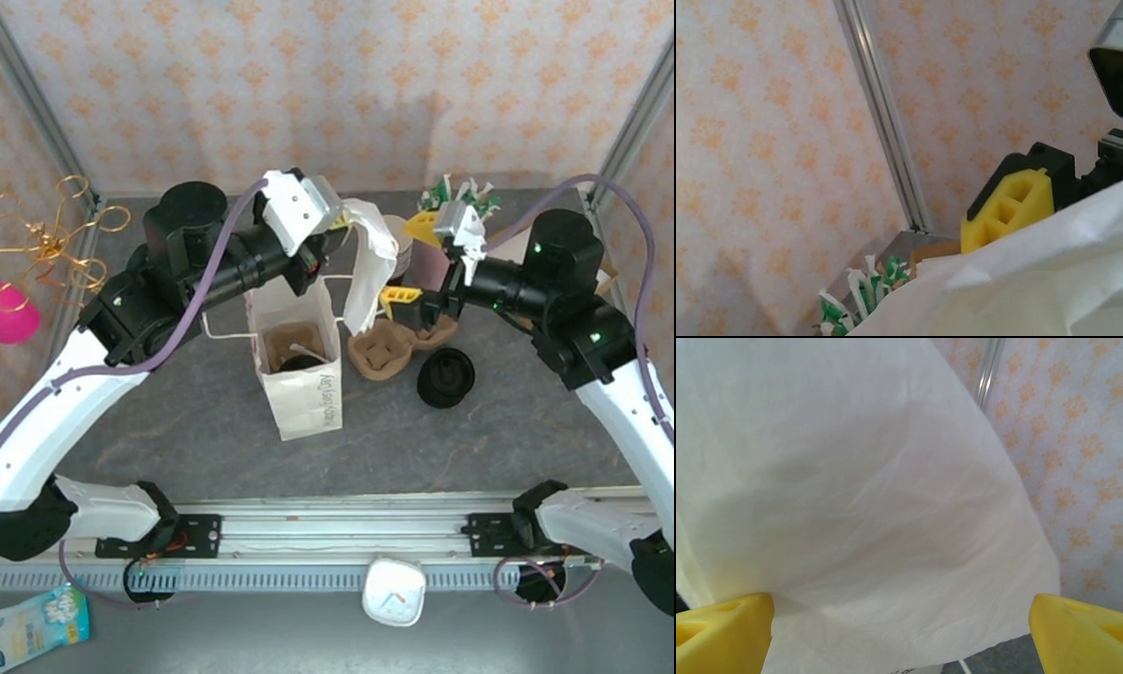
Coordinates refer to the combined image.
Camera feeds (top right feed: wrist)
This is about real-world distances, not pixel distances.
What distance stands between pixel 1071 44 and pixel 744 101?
49.5cm

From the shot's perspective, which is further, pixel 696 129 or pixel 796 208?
pixel 796 208

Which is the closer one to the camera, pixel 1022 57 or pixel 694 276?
pixel 694 276

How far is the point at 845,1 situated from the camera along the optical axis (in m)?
0.776

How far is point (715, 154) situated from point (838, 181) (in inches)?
10.10

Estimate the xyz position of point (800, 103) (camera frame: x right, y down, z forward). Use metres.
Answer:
(-0.172, -0.109, 0.736)

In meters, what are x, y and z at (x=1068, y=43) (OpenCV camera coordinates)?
(0.249, -0.182, 0.636)

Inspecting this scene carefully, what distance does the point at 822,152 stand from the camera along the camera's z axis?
0.784m

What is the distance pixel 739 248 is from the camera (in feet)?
2.147

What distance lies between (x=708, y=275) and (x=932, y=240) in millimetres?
473

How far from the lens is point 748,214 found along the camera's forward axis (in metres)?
0.665

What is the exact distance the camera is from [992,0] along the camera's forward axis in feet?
2.179

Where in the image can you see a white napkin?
(1075, 267)

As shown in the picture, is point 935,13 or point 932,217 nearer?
point 935,13

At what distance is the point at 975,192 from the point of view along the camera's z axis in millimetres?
887

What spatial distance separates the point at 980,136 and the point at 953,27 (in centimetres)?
20.2

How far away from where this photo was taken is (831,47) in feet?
2.586

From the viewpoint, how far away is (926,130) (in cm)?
86.9
